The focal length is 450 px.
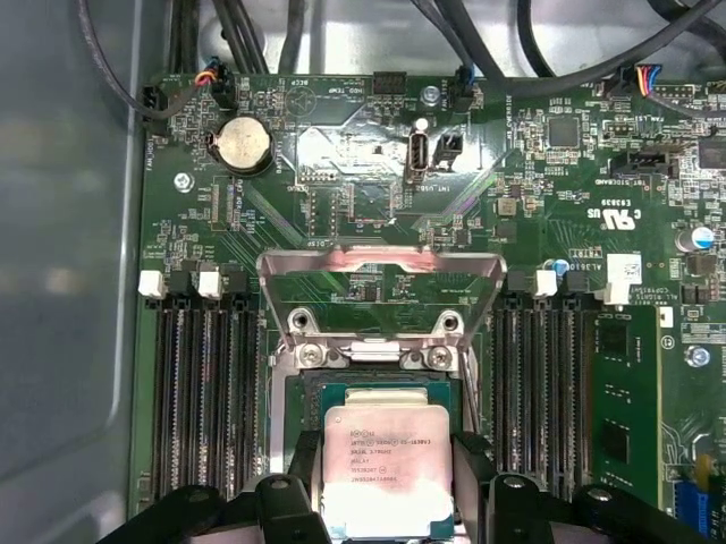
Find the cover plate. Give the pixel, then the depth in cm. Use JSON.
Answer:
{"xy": [380, 255], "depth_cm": 17.1}

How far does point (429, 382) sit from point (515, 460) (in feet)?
0.145

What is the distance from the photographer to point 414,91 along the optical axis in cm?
17.5

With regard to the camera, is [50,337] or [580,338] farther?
[580,338]

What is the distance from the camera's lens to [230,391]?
0.544 ft

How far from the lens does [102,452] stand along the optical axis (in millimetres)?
153

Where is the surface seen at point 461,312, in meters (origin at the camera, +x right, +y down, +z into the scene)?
(0.038, 0.013, 0.169)

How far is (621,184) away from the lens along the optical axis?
17.2 centimetres

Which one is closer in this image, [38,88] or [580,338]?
[38,88]

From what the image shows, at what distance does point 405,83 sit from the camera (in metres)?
0.173

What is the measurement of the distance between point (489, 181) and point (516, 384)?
0.253 ft

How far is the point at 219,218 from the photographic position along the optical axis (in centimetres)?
17.2

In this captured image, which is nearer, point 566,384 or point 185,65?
point 566,384

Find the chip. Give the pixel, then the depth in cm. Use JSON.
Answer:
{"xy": [388, 459], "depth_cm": 15.4}

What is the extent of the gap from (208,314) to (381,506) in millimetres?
91

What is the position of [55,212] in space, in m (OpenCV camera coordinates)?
(-0.088, -0.019, 0.128)

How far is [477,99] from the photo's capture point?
17.5 centimetres

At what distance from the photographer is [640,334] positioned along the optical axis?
0.139 meters
